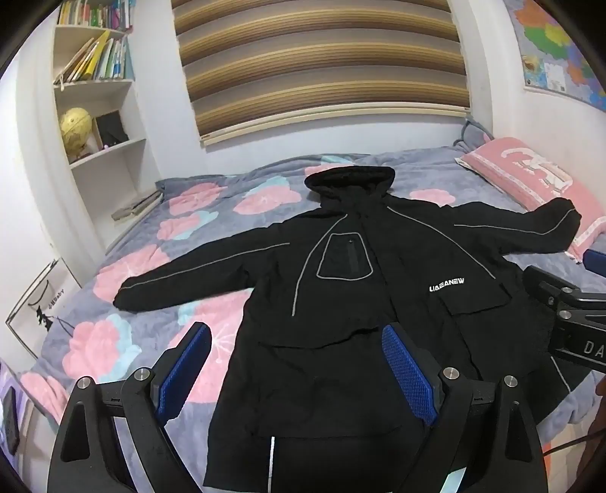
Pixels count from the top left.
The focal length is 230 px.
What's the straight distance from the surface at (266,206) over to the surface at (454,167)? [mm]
815

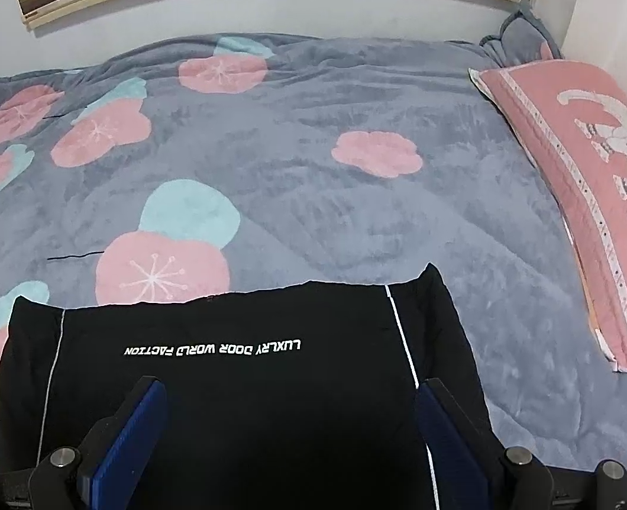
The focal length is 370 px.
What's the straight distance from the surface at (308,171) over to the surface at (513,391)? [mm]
442

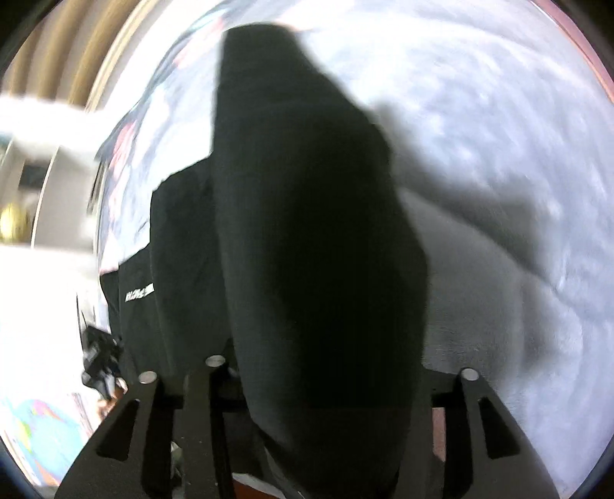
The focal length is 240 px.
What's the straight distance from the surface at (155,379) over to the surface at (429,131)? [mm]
193

